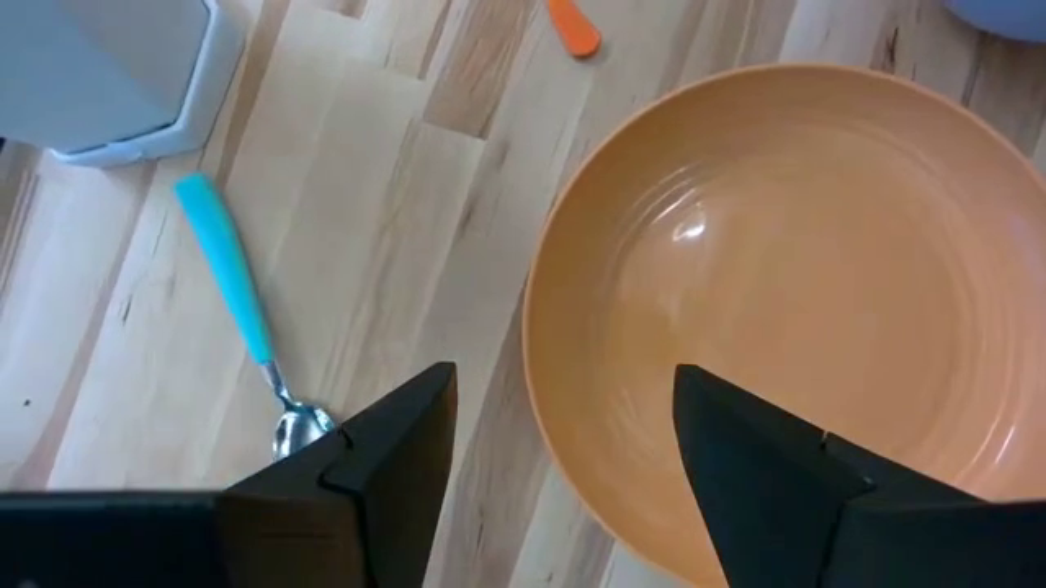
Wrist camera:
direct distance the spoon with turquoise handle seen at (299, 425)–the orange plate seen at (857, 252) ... 0.306 metres
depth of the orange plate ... 0.267 metres
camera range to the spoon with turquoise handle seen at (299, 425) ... 0.285 metres
